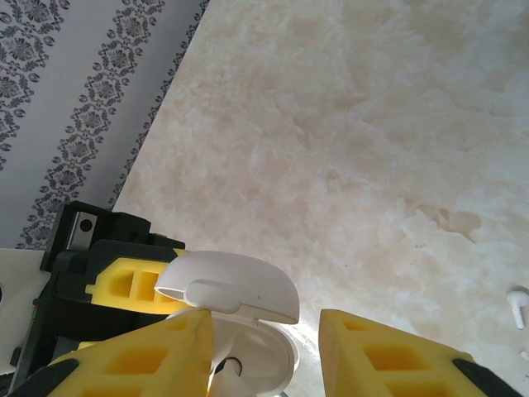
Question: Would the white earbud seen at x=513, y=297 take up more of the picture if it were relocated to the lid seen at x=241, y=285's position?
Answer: yes

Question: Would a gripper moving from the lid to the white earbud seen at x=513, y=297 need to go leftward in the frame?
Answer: no

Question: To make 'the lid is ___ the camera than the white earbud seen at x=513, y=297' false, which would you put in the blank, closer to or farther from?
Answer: farther from

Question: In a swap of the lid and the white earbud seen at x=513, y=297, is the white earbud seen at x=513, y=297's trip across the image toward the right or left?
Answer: left

